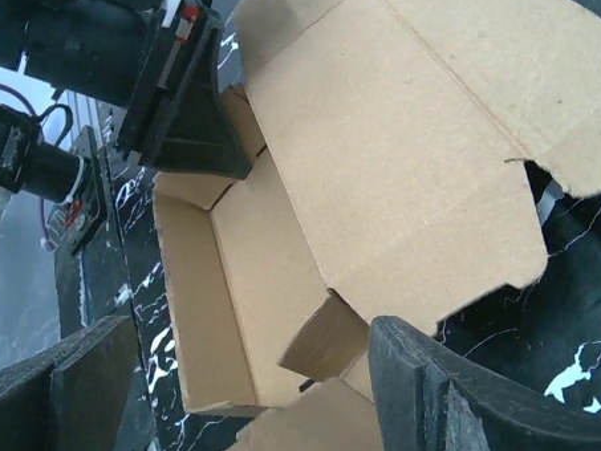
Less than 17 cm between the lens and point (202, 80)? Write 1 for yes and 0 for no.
0
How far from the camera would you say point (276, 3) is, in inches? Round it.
13 in
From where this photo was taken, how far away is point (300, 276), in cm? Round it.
31 cm
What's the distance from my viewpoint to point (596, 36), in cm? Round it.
19 cm
